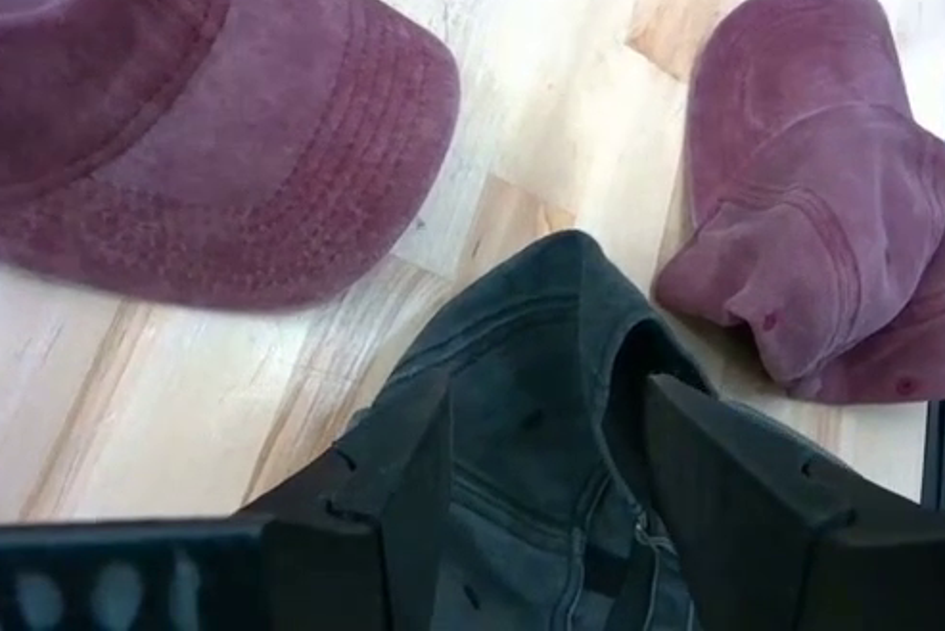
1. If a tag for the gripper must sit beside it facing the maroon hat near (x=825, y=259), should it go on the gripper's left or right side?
right
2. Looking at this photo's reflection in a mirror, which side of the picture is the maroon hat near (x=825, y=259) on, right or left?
left
